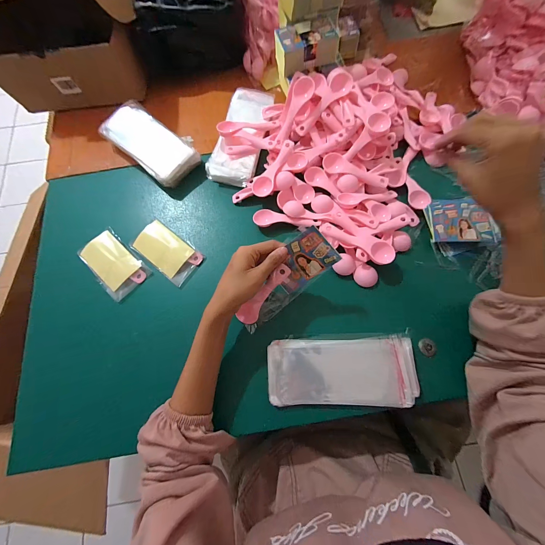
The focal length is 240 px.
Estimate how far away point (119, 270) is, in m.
0.40
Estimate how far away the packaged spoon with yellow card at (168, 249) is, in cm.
41.4
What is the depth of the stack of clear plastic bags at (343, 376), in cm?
33.7
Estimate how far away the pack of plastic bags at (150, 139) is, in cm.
46.3
